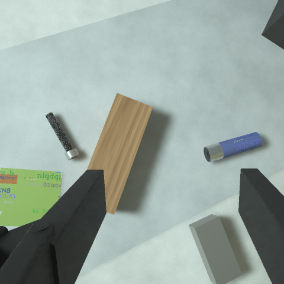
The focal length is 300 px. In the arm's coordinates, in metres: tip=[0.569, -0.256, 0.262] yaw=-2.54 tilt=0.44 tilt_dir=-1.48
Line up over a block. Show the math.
Block: at (119, 145)
Spot straight below the gripper: (135, 186)
Offset right in the image ≈ -0.018 m
Offset up in the image ≈ 0.039 m
Image right, in the arm's axes = (cos(yaw), sin(yaw)) = (cos(-2.54), sin(-2.54)) = (-0.824, -0.566)
Image up, in the arm's axes = (-sin(yaw), cos(yaw)) = (0.566, -0.824)
Move = offset right × image right + offset up × image up = -0.018 × (-0.824, -0.566) + 0.039 × (0.566, -0.824) = (0.037, -0.022) m
New position = tip + move = (0.569, -0.256) + (0.037, -0.022) = (0.606, -0.278) m
Length of the move = √(0.037² + (-0.022)²) = 0.043 m
Lined up before the move (within 0.02 m)? 0.043 ≥ 0.02, so no
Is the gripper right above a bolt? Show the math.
Bolt: at (62, 137)
Spot straight below the gripper: (135, 186)
Offset right in the image ≈ -0.074 m
Offset up in the image ≈ 0.048 m
Image right, in the arm's axes = (cos(yaw), sin(yaw)) = (cos(-2.54), sin(-2.54)) = (-0.824, -0.566)
Image up, in the arm's axes = (-sin(yaw), cos(yaw)) = (0.566, -0.824)
Move = offset right × image right + offset up × image up = -0.074 × (-0.824, -0.566) + 0.048 × (0.566, -0.824) = (0.088, 0.002) m
New position = tip + move = (0.569, -0.256) + (0.088, 0.002) = (0.657, -0.254) m
Length of the move = √(0.088² + 0.002²) = 0.088 m
Lined up (within 0.02 m)? 0.088 ≥ 0.02, so no
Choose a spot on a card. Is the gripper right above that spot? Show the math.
Card: at (6, 195)
Spot straight below the gripper: (135, 186)
Offset right in the image ≈ -0.122 m
Offset up in the image ≈ -0.008 m
Image right, in the arm's axes = (cos(yaw), sin(yaw)) = (cos(-2.54), sin(-2.54)) = (-0.824, -0.566)
Image up, in the arm's axes = (-sin(yaw), cos(yaw)) = (0.566, -0.824)
Move = offset right × image right + offset up × image up = -0.122 × (-0.824, -0.566) + (-0.008) × (0.566, -0.824) = (0.096, 0.076) m
New position = tip + move = (0.569, -0.256) + (0.096, 0.076) = (0.665, -0.180) m
Length of the move = √(0.096² + 0.076²) = 0.122 m
Lined up (within 0.02 m)? 0.122 ≥ 0.02, so no
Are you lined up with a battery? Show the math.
Battery: at (232, 147)
Spot straight below the gripper: (135, 186)
Offset right in the image ≈ 0.104 m
Offset up in the image ≈ 0.042 m
Image right, in the arm's axes = (cos(yaw), sin(yaw)) = (cos(-2.54), sin(-2.54)) = (-0.824, -0.566)
Image up, in the arm's axes = (-sin(yaw), cos(yaw)) = (0.566, -0.824)
Move = offset right × image right + offset up × image up = 0.104 × (-0.824, -0.566) + 0.042 × (0.566, -0.824) = (-0.062, -0.093) m
New position = tip + move = (0.569, -0.256) + (-0.062, -0.093) = (0.507, -0.349) m
Length of the move = √((-0.062)² + (-0.093)²) = 0.112 m
Lined up (within 0.02 m)? 0.112 ≥ 0.02, so no
